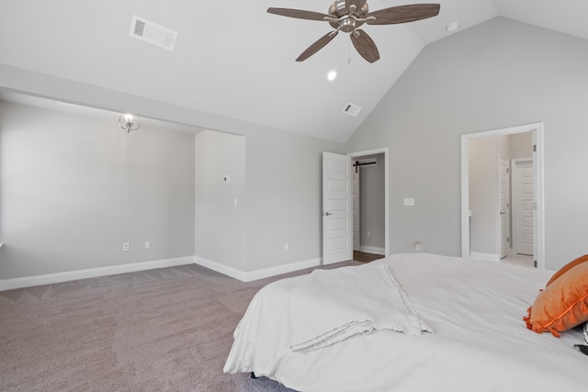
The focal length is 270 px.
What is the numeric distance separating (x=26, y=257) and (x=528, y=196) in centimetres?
882

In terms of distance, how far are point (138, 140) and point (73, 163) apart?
1.02 metres

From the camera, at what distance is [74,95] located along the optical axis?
273 centimetres

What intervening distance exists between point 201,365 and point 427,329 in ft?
5.41

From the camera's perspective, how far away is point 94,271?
4.36m

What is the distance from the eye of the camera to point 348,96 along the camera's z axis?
4516mm

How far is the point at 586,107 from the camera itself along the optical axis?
3.13 meters

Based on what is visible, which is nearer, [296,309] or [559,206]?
[296,309]

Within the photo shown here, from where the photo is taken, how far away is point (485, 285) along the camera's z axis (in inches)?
67.7

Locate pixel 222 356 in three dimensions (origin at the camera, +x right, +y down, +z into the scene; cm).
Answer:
(-55, 124, 211)

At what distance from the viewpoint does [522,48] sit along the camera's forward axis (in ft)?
11.6

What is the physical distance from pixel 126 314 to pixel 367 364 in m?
2.80

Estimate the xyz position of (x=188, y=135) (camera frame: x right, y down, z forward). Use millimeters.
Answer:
(-2103, -1212, 5453)

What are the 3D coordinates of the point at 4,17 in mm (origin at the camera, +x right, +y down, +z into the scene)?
(-2305, -1418, 2170)

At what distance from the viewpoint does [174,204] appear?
17.2 feet

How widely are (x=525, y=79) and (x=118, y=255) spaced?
6.56m

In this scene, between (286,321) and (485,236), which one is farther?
(485,236)

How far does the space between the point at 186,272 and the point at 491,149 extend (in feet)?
19.5

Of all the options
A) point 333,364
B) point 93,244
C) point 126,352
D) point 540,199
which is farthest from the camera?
point 93,244

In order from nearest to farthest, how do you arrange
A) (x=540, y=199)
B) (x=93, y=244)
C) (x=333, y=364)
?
1. (x=333, y=364)
2. (x=540, y=199)
3. (x=93, y=244)

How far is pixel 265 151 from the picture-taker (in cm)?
435

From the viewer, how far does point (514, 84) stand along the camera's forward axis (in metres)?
3.61

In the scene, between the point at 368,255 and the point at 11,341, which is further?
the point at 368,255
